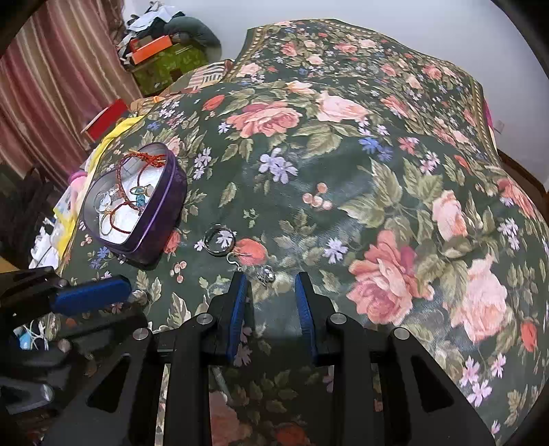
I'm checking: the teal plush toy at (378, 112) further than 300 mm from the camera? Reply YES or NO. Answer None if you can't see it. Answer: None
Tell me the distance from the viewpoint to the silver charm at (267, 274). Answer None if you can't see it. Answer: approximately 129 mm
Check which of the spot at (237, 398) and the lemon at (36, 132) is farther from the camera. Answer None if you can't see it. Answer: None
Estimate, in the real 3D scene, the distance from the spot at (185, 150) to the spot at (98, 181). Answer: approximately 94 mm
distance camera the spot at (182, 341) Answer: approximately 63 mm
